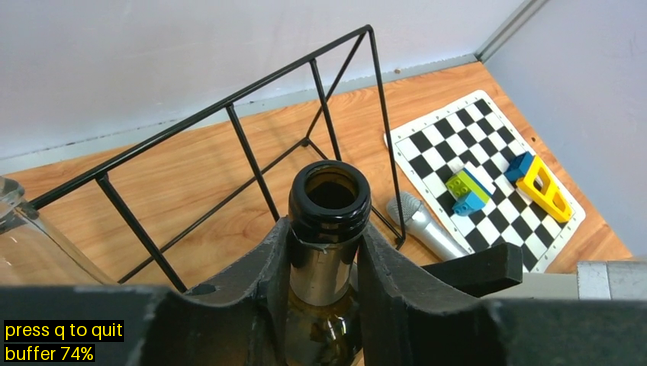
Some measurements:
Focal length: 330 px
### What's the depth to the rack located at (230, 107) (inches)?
8.4 inches

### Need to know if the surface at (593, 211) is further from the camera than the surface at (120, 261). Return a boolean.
true

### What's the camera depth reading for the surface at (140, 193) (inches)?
14.4 inches

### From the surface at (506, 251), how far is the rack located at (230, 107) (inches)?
7.3 inches

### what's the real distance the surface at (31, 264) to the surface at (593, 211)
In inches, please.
34.1 inches

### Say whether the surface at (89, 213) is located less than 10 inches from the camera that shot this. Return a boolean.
false

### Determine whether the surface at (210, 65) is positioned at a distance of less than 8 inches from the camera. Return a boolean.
false

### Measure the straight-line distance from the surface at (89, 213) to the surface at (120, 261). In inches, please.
2.4 inches

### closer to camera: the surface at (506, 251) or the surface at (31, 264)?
the surface at (31, 264)

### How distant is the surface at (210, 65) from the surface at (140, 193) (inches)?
6.6 inches

